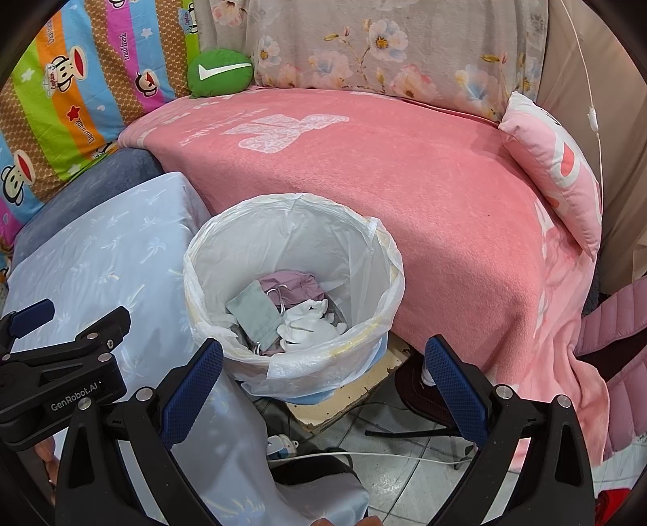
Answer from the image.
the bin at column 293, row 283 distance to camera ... 41.2 centimeters
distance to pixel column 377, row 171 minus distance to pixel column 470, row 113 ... -25.1 centimeters
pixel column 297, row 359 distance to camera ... 19.4 centimeters
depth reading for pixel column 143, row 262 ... 28.7 centimeters
